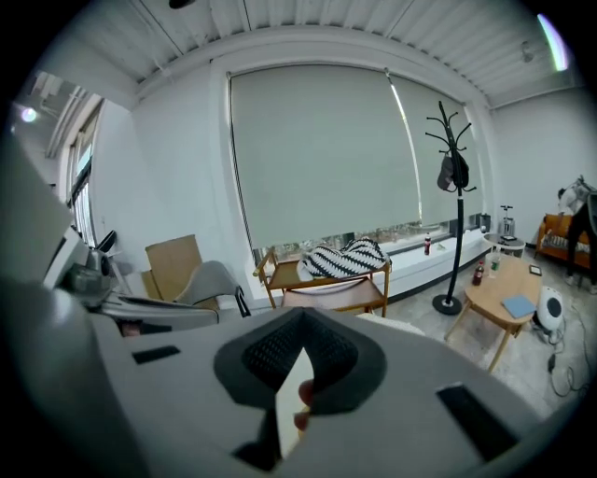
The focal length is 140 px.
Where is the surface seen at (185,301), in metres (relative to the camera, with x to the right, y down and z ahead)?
(-0.838, 0.435, 0.781)

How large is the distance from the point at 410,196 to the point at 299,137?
1193 mm

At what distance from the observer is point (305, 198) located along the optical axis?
44.81 inches

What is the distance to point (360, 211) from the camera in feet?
3.908

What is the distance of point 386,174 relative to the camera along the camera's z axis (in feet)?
3.708

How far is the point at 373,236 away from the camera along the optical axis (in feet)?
4.671

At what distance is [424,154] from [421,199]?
505 millimetres

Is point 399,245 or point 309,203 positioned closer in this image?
point 309,203

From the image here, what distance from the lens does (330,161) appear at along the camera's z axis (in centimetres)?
108.0

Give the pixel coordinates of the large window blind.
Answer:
(318, 160)

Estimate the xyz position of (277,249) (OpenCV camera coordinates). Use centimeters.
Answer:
(-26.4, 10.2, 140.5)

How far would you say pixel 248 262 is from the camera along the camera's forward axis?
44.47 inches

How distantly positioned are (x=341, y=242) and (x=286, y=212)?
2.059 feet

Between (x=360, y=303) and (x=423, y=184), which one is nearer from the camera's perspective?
(x=360, y=303)

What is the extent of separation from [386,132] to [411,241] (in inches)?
48.45

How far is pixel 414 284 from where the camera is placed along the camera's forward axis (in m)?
1.194

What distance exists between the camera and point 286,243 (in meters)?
1.216

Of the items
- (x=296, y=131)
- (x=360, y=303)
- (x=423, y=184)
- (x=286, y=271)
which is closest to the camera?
(x=360, y=303)
